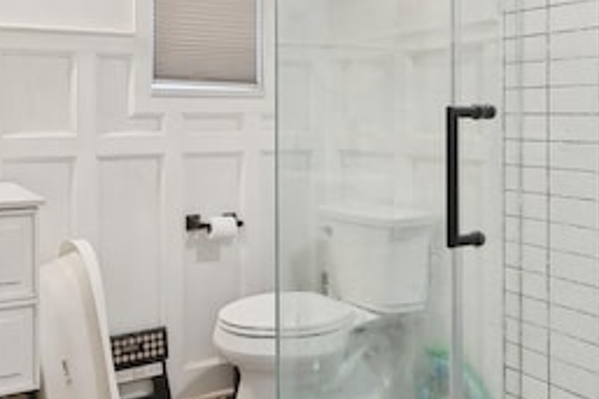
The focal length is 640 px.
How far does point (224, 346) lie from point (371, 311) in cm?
66

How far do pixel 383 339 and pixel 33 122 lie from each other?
1.39m

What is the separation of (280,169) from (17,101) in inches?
41.1

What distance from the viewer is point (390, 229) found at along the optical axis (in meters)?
1.66

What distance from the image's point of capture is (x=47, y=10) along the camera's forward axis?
2.15m

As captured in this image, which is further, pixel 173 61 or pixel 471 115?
pixel 173 61

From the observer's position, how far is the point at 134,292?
247 centimetres

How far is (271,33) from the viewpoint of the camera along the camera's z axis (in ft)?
8.96

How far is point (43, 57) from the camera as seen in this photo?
2.17 meters

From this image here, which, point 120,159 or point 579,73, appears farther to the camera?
point 120,159

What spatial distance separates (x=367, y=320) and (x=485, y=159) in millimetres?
504

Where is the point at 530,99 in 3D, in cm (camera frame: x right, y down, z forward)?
(53, -25, 161)

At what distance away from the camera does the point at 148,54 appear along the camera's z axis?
2393 mm

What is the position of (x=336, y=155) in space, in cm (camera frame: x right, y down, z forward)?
(9, -12, 171)

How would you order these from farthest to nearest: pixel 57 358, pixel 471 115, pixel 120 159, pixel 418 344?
pixel 120 159, pixel 57 358, pixel 418 344, pixel 471 115

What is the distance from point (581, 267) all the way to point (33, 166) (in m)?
1.70

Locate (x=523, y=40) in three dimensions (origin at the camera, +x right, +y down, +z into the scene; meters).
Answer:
(0.51, -0.38, 1.57)

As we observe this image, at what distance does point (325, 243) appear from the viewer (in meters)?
1.75

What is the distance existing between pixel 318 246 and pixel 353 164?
0.24 m

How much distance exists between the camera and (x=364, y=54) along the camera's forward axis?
63.8 inches

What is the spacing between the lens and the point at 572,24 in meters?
1.54

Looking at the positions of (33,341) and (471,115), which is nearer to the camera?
(471,115)

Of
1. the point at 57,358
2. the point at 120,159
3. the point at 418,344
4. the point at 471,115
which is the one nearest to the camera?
the point at 471,115
